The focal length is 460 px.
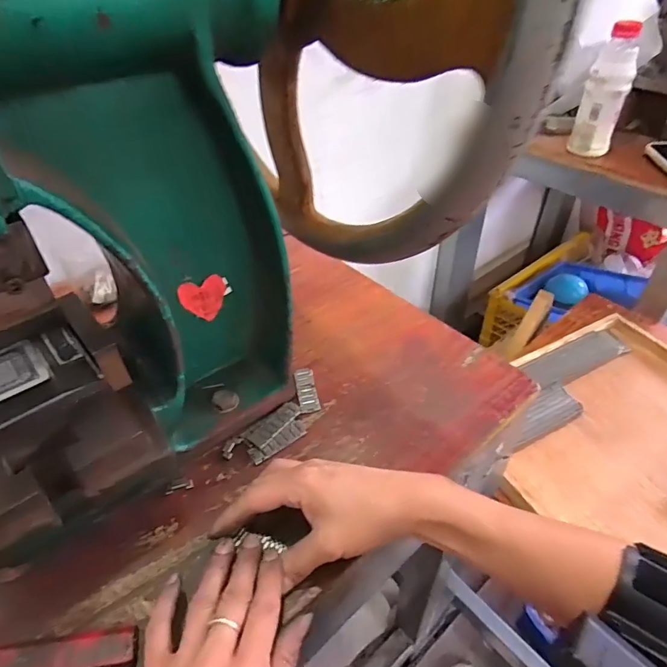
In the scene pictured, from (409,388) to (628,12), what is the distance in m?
1.220

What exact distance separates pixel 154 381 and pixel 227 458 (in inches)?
3.57

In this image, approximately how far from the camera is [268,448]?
39.4 centimetres

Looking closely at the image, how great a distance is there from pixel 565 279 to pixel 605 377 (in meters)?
0.630

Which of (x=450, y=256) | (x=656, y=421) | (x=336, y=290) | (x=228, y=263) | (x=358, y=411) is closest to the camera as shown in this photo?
(x=228, y=263)

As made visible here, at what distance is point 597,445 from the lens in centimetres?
63.8

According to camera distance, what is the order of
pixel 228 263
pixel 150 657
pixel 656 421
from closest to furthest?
1. pixel 150 657
2. pixel 228 263
3. pixel 656 421

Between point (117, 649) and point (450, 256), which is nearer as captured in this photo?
point (117, 649)

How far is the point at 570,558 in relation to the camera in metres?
0.261

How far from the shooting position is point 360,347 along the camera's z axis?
19.10 inches

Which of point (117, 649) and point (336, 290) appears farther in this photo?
point (336, 290)

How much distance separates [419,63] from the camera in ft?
0.822

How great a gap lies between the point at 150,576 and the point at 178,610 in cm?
5.6

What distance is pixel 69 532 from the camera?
35.3 centimetres

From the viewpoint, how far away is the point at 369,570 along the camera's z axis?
359 mm

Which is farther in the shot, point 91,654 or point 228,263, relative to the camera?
point 228,263

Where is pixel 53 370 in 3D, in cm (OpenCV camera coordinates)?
(-18.9, 2.5, 31.3)

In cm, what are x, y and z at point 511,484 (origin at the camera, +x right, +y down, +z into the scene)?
(21.8, 18.6, 57.0)

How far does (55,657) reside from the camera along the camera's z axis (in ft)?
0.927

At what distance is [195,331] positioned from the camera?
0.395m

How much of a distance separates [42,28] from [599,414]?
0.741m

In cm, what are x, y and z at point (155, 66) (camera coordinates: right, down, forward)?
(-10.0, -15.0, 26.1)

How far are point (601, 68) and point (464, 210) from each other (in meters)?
0.708
